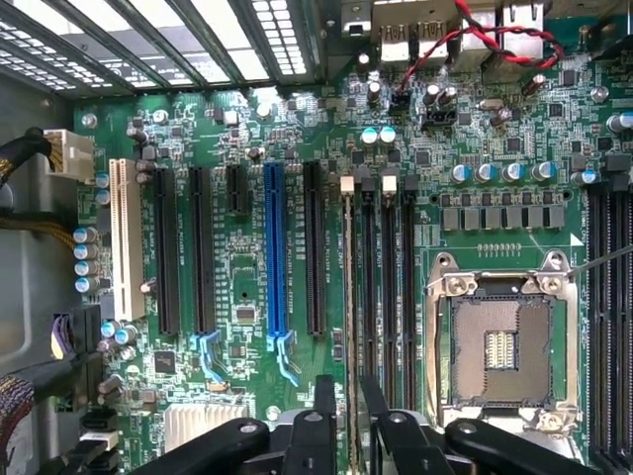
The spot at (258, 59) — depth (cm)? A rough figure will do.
18 centimetres

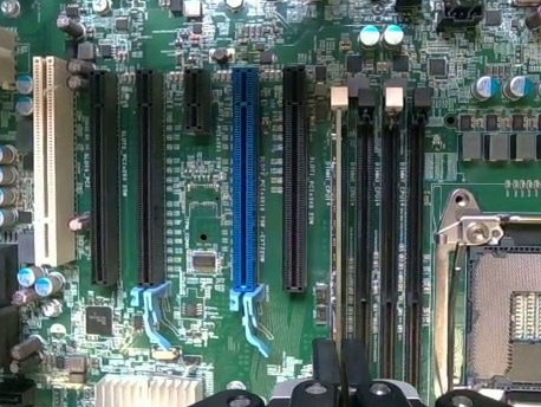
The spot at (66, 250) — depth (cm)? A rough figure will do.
20 centimetres

